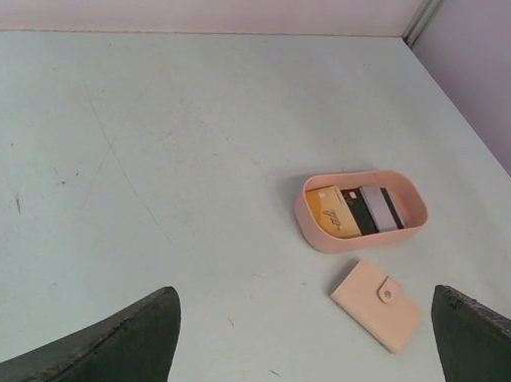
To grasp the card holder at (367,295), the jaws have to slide right.
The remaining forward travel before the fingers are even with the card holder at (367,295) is 8 in.
